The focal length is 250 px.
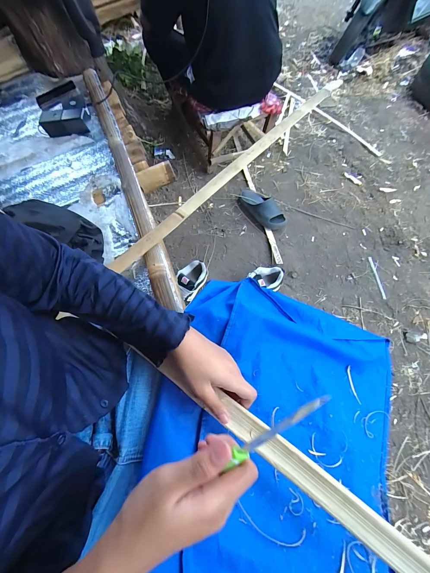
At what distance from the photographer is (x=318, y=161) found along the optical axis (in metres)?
1.431

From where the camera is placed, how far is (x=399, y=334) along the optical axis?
3.430 feet

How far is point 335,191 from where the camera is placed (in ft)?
4.438

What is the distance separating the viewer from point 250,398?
31.3 centimetres

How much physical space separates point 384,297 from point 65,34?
1623 millimetres

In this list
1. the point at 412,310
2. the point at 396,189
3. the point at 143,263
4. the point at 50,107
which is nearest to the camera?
the point at 143,263

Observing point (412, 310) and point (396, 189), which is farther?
point (396, 189)

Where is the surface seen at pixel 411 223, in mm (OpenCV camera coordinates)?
(1016, -327, 1269)

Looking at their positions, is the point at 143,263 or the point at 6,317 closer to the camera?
the point at 6,317

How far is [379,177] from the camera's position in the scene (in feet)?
4.630

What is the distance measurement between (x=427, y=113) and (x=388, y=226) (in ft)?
3.219

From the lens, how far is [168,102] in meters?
1.544

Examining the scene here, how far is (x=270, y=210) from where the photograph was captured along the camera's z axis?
120.2 cm

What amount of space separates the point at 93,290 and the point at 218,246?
92.3 cm

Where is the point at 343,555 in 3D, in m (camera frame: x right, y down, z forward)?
(0.157, 0.330, 0.301)

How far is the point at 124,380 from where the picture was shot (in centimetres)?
34.3

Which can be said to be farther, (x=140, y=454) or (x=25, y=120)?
(x=25, y=120)

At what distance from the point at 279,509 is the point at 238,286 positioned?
0.976 ft

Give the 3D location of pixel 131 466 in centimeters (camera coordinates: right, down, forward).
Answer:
(-10.3, 22.2, 30.3)

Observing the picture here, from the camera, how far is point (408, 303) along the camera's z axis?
1.093m

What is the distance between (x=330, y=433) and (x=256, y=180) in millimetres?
1340

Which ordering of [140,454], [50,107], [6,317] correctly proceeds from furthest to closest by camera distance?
[50,107] > [140,454] > [6,317]

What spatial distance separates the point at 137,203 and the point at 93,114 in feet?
1.618
